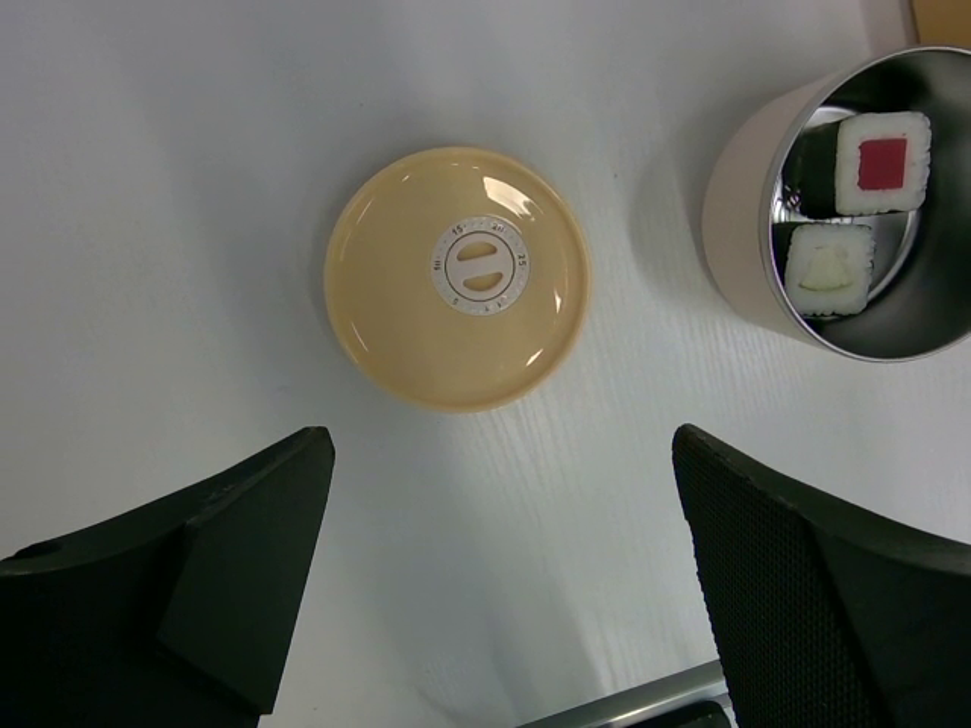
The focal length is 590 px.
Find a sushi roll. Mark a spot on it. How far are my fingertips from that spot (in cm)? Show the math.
Where the fingertips would meet: pixel (496, 441), depth ≈ 14.9 cm
Sushi roll: pixel (857, 166), depth ≈ 24.7 cm
Forward = object depth - fingertip depth = 24.7 - 14.9 = 9.8 cm
Right of the fingertips ≈ 15.3 cm
Down from the fingertips ≈ -10.3 cm
Straight-line distance = √(forward² + right² + down²) = √(9.8² + 15.3² + (-10.3)²) = 20.9 cm
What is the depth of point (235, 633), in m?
0.099
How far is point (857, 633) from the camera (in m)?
0.070
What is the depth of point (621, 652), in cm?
32.2
